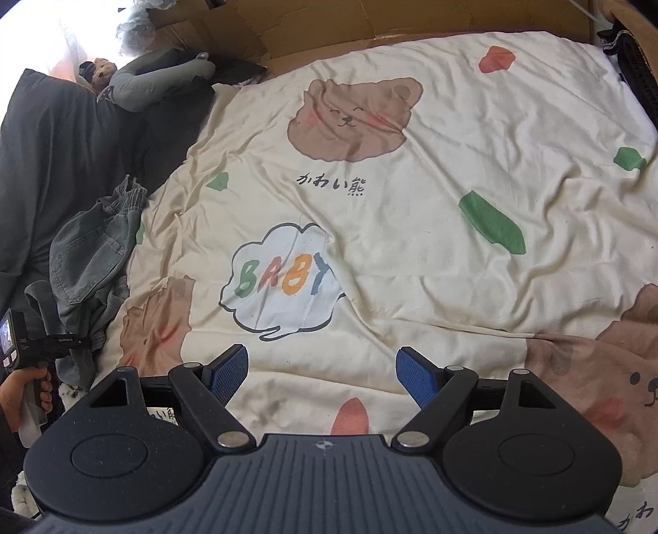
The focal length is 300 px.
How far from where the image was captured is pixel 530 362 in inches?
7.46

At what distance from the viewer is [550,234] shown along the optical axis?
21.6cm

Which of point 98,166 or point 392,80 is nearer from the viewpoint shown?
point 392,80

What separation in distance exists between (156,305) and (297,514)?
1.499 ft

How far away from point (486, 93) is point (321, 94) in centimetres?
25.2

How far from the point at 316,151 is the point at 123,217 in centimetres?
40.6

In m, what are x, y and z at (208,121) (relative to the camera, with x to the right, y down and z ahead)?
(-0.229, -0.304, 0.508)

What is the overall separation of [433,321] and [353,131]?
10.51 inches

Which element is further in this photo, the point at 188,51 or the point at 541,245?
the point at 188,51

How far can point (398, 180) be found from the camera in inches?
12.13

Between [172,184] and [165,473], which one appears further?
[172,184]

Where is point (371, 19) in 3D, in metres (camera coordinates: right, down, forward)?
(0.089, -0.512, 0.440)

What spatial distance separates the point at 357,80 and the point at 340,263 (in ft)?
1.046

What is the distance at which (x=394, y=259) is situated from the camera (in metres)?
0.276

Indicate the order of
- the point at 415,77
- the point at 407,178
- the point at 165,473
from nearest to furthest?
the point at 165,473 < the point at 407,178 < the point at 415,77

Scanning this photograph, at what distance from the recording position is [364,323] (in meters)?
0.255

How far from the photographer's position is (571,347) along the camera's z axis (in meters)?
0.175

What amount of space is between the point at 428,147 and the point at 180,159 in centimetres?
45.6

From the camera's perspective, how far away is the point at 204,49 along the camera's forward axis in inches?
23.66

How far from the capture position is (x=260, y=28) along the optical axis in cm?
53.7

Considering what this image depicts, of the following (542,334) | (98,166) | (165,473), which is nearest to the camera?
(165,473)

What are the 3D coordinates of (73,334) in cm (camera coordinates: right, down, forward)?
(-45.6, 10.2, 40.5)

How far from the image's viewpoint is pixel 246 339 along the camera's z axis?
1.016 feet
